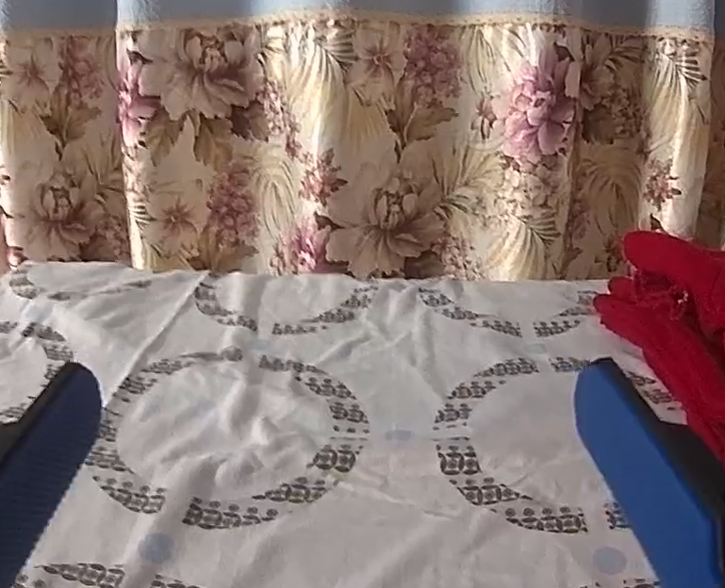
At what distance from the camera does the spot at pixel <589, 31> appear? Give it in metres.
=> Approximately 0.654 metres.
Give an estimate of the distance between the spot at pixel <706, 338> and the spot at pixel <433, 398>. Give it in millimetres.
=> It's about 172 millimetres.
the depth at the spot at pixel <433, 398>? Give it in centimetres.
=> 36.9 centimetres from the camera.
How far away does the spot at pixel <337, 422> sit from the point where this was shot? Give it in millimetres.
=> Its depth is about 343 millimetres.
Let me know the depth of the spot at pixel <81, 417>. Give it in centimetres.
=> Close to 9.2 centimetres.
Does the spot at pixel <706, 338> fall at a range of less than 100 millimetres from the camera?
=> nope
